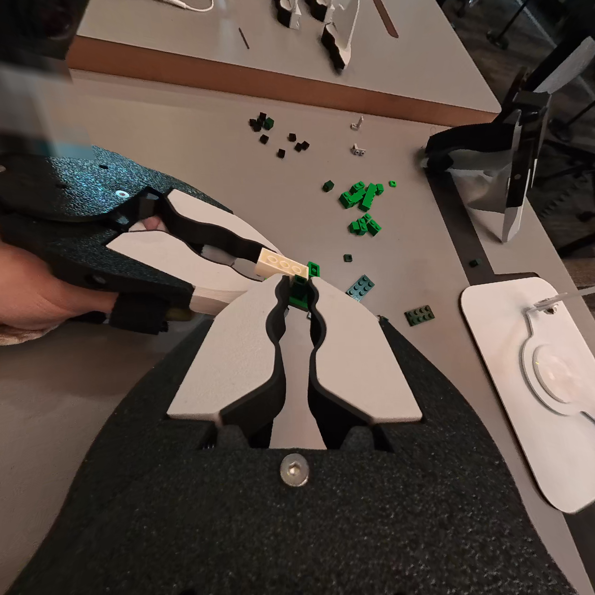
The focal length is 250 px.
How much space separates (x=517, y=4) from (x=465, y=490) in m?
5.223

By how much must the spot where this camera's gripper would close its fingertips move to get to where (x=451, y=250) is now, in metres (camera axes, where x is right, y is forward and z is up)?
(0.195, 0.174, 0.050)

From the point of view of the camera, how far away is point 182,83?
29.7 cm

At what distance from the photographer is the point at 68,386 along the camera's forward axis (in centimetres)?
17.4

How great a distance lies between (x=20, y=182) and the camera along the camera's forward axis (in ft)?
0.340

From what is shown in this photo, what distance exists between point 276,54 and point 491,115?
362mm

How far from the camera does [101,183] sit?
4.90 inches

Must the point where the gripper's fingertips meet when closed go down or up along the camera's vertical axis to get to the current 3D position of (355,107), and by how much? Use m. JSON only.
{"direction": "up", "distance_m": 0.264}

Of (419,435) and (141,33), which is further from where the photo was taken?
(141,33)

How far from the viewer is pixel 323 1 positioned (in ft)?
1.192

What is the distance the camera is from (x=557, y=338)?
0.978 ft

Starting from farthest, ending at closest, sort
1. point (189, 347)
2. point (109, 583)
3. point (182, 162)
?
point (182, 162) → point (189, 347) → point (109, 583)

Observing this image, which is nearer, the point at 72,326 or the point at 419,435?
the point at 419,435

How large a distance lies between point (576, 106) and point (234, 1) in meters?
3.556

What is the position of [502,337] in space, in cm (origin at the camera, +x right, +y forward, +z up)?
(23.1, 28.2, -4.6)

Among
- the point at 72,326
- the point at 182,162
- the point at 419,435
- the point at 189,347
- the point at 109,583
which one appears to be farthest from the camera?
the point at 182,162

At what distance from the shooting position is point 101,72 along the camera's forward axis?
0.903ft

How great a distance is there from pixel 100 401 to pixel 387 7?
0.721 metres

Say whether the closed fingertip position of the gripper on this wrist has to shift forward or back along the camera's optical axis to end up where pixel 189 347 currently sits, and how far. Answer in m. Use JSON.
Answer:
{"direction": "back", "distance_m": 0.061}

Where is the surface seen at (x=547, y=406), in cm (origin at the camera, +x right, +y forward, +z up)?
(26.2, 26.2, -11.5)

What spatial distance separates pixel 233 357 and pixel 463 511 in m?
0.063

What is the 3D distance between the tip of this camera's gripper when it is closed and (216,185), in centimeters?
18.3

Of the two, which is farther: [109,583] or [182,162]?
[182,162]

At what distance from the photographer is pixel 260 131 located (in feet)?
1.001

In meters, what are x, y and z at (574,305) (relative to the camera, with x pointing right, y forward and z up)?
(0.375, 0.338, -0.011)

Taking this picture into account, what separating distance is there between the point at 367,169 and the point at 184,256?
11.61 inches

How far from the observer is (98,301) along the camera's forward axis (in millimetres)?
123
